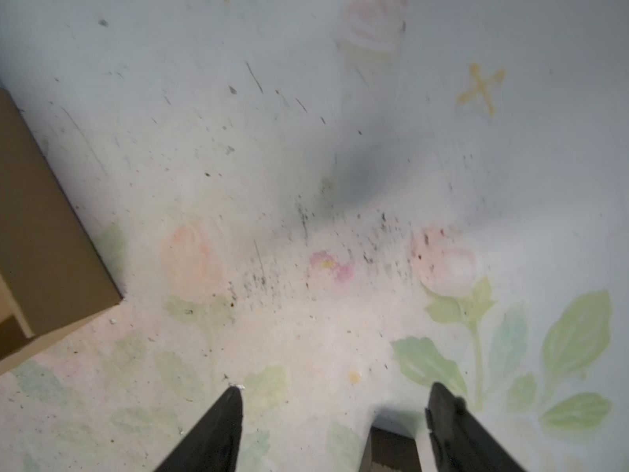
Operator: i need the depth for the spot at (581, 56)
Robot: The depth is 5.3 inches.
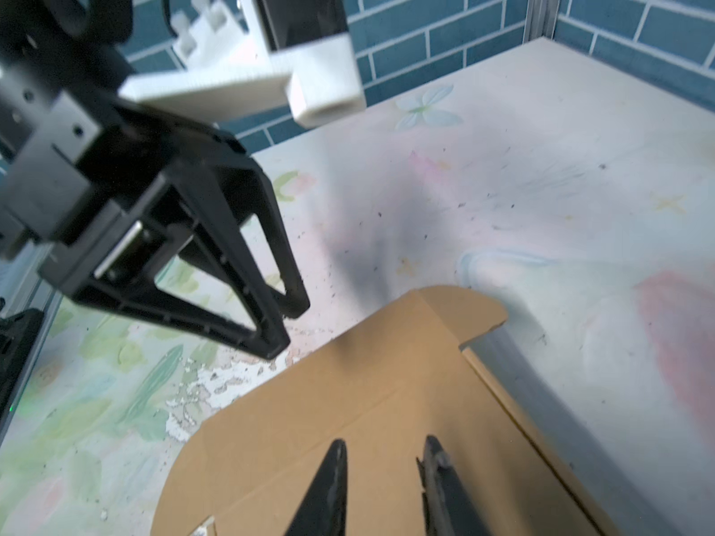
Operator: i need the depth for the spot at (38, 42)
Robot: The depth is 4.2 inches.
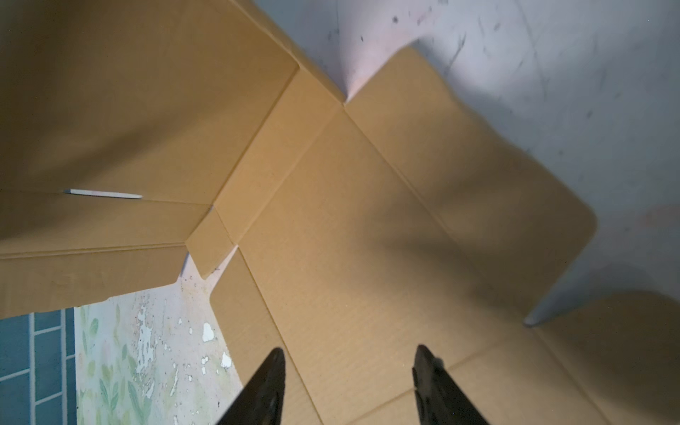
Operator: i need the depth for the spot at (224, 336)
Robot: The depth is 8.8 inches.
